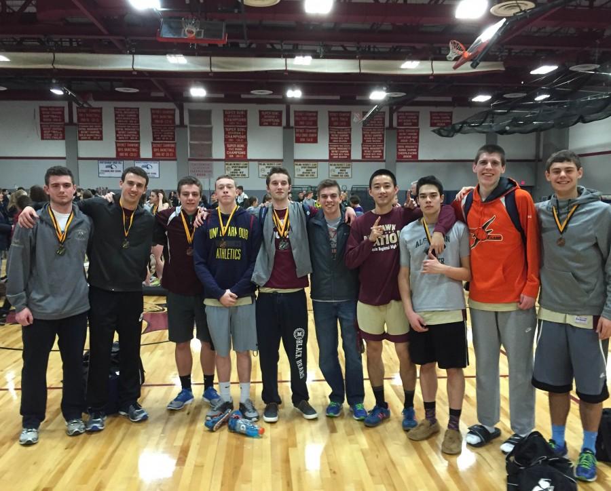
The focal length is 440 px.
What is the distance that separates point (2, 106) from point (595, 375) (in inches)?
765

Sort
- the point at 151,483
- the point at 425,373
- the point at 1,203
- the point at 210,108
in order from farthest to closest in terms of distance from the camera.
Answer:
the point at 210,108 → the point at 1,203 → the point at 425,373 → the point at 151,483

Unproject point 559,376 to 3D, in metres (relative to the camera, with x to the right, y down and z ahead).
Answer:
(1.57, 0.81, 2.71)

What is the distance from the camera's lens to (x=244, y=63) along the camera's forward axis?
35.4ft

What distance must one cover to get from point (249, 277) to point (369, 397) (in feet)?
5.16

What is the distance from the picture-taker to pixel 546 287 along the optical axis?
276cm

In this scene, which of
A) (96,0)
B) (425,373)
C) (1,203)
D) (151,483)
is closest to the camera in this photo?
(151,483)

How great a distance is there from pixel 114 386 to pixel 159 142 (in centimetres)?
1426

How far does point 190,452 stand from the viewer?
9.80 ft

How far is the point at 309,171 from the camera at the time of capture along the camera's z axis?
16.8m

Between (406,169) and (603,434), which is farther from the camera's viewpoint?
(406,169)

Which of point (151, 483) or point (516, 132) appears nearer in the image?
point (151, 483)

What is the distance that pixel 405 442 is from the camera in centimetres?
311

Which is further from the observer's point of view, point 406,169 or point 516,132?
point 406,169

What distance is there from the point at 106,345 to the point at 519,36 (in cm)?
1139

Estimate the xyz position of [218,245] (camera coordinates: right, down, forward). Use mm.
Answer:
(-656, -3, 3299)

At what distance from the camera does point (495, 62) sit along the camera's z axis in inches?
446

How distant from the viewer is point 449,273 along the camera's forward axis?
2.89 metres

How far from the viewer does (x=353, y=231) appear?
3248 millimetres

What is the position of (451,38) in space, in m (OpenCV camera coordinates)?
(3.42, -4.83, 10.25)

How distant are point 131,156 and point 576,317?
1623 centimetres

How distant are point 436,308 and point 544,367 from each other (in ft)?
2.39

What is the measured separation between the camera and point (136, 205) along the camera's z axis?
342 centimetres
